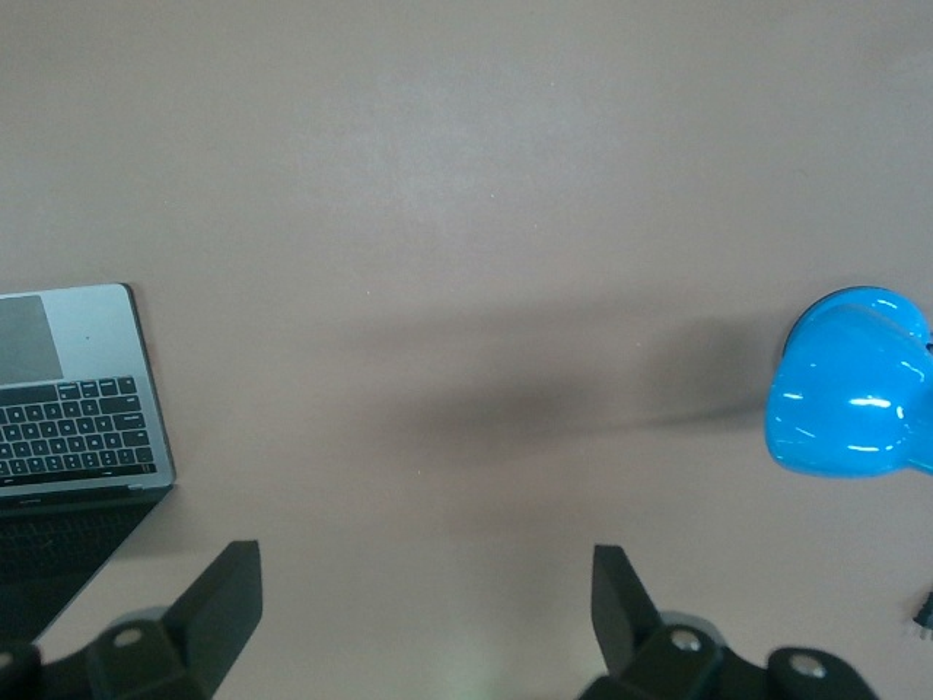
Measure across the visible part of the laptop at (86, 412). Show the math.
Real size ≈ 26.6 cm
Endpoints: (86, 286), (86, 582)
Size in pixels = 582 − 286 = 296 px
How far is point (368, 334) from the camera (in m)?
0.548
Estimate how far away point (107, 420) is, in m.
0.562
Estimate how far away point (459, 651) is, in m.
0.631
